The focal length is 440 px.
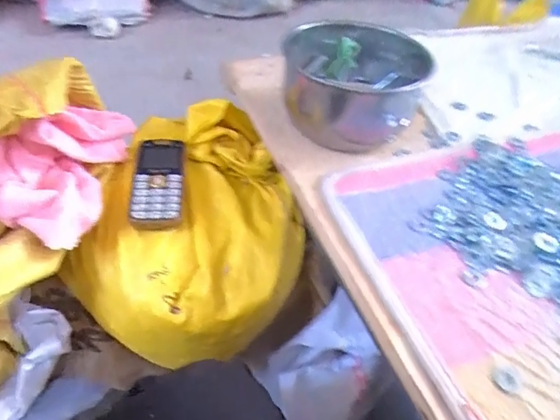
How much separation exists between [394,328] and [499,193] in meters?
0.217

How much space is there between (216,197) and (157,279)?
0.122m

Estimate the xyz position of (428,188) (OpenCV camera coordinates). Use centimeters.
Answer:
(15.9, -2.3, 47.3)

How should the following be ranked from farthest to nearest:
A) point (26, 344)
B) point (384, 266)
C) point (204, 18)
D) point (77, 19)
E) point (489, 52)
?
point (204, 18), point (77, 19), point (489, 52), point (26, 344), point (384, 266)

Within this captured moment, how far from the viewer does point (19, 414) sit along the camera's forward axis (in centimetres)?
48.6

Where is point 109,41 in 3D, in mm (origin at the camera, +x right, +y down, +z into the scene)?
(-669, -662, 1736)

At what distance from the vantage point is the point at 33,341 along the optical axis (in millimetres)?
501

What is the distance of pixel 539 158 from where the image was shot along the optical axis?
0.534 m

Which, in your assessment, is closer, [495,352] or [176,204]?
[495,352]

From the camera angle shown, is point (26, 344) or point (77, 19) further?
point (77, 19)

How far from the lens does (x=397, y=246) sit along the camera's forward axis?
40.3cm

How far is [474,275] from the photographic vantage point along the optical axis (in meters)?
0.395

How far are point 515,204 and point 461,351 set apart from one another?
200 millimetres

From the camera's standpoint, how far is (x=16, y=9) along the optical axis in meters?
1.406

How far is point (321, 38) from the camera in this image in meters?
0.578

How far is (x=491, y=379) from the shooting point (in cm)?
32.4

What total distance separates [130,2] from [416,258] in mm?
1600

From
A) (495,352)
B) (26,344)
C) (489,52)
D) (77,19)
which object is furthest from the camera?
(77,19)

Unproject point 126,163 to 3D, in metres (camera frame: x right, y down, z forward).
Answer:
(-0.185, -0.056, 0.533)

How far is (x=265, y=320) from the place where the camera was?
508mm

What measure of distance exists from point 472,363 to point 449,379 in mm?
23

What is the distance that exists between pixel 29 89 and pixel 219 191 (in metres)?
0.220

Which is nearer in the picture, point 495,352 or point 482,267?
point 495,352
